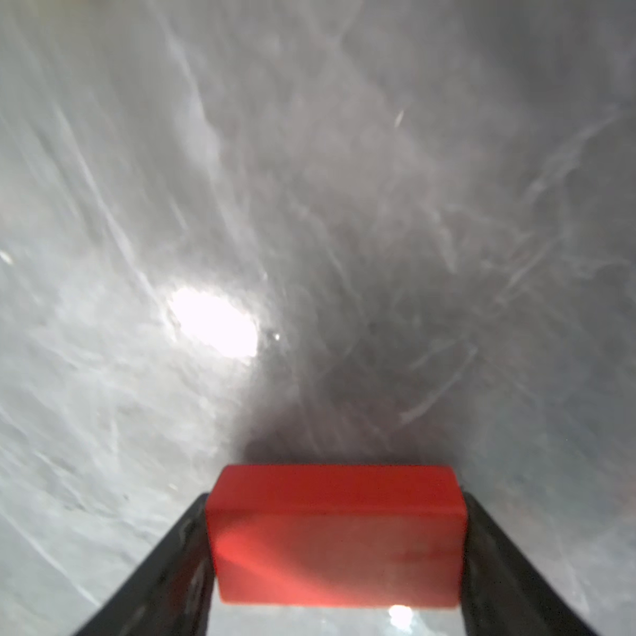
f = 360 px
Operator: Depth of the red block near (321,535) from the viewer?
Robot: 8.4 cm
